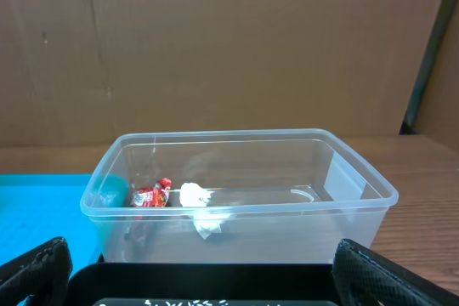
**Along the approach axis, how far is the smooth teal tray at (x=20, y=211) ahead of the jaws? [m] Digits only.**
0.261

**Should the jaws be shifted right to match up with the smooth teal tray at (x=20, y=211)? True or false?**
False.

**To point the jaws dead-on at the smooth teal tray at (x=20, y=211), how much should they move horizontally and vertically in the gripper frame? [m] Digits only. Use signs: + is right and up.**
[-0.271, -0.179]

